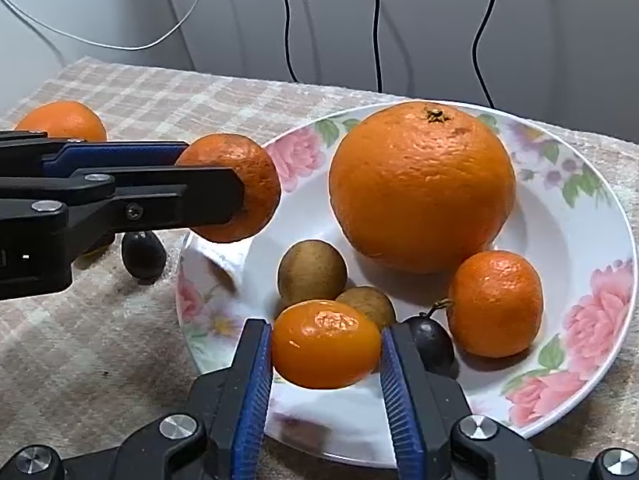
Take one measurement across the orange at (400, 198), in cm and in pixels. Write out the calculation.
Actual span: about 7.0 cm
Edges: (346, 235), (496, 135)
Span in pixels = sqrt((496 - 346)^2 + (235 - 135)^2) = 180 px
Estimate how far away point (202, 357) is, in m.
0.154
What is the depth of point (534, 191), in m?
0.200
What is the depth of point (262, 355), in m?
0.108
